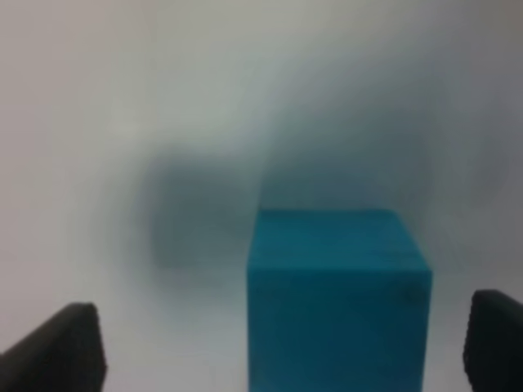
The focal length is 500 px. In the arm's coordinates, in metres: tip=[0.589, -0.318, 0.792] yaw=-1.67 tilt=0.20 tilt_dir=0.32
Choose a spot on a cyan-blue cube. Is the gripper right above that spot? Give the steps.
Cyan-blue cube: at (338, 293)
Where the gripper would land: (273, 320)
Error right in the image: about 0.014 m
Error up in the image: about 0.011 m
Image right, in the arm's axes = (cos(yaw), sin(yaw)) = (cos(-1.67), sin(-1.67)) = (-0.099, -0.995)
Image up, in the arm's axes = (-sin(yaw), cos(yaw)) = (0.995, -0.099)
Move = error right * image right + error up * image up = 0.014 * (-0.099, -0.995) + 0.011 * (0.995, -0.099) = (0.010, -0.015) m
Goal = tip + move = (0.589, -0.318) + (0.010, -0.015) = (0.599, -0.333) m
Length of the move = sqrt(0.010^2 + (-0.015)^2) = 0.018 m
Lined up (within 0.02 m)? 0.018 < 0.02, so yes
